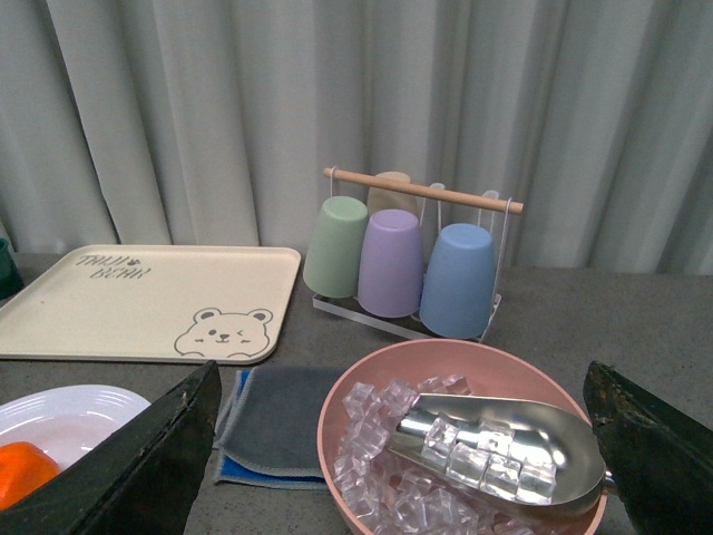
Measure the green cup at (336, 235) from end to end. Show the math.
Real size ≈ 12.2 cm
Edges: (327, 297), (342, 196)
Apparent size = √((342 - 327)² + (297 - 196)²) = 102 px
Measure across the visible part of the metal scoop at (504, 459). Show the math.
Real size ≈ 8.0 cm
Edges: (485, 501), (532, 401)
Apparent size = √((532 - 485)² + (501 - 401)²) = 110 px
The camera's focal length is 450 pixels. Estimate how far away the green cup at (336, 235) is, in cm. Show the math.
Depth = focal length · real size / apparent size = 450 · 12.2 / 102 = 53.8 cm
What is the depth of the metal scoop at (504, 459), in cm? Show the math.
Depth = focal length · real size / apparent size = 450 · 8.0 / 110 = 32.7 cm
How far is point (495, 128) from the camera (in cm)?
62.8
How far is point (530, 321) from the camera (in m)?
0.593
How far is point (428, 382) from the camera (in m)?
0.396
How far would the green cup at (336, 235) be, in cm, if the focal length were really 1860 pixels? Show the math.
Depth = focal length · real size / apparent size = 1860 · 12.2 / 102 = 222.5 cm
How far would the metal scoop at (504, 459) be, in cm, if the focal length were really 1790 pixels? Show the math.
Depth = focal length · real size / apparent size = 1790 · 8.0 / 110 = 130.2 cm
